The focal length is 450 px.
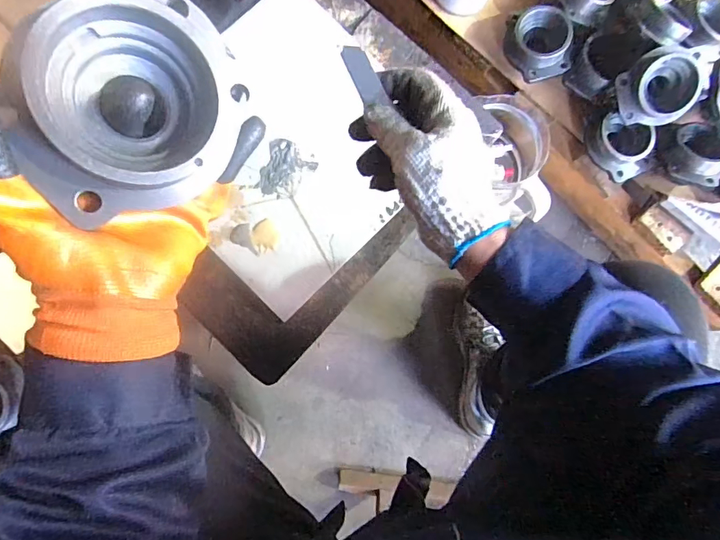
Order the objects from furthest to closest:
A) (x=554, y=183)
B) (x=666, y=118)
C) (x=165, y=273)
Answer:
(x=554, y=183)
(x=666, y=118)
(x=165, y=273)

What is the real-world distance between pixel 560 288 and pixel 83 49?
28.9 centimetres

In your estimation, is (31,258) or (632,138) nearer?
(31,258)

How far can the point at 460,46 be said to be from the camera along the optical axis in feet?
2.669

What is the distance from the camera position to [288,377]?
793 mm

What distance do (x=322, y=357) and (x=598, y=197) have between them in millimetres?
578

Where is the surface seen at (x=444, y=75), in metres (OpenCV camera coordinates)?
(0.111, -0.254, 0.594)

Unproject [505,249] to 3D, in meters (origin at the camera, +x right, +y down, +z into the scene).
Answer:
(0.092, -0.013, 0.286)

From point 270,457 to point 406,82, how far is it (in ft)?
2.189

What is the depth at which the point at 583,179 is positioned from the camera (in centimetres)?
81.7

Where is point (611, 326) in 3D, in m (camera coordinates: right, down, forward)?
(0.159, 0.036, 0.283)

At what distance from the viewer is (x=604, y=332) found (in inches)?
11.08

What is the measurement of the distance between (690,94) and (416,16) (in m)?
0.477

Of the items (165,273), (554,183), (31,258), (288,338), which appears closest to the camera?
(31,258)

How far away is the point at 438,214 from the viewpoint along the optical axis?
291 mm

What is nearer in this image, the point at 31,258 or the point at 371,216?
the point at 31,258

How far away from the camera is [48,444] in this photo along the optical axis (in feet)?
0.752

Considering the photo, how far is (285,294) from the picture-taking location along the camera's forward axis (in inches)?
20.86

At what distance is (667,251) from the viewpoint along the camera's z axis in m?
0.809

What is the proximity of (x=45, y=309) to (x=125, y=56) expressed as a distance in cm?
13.4

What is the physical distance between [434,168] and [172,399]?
0.213 metres

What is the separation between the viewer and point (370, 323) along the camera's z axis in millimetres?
827

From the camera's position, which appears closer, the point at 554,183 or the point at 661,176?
the point at 661,176
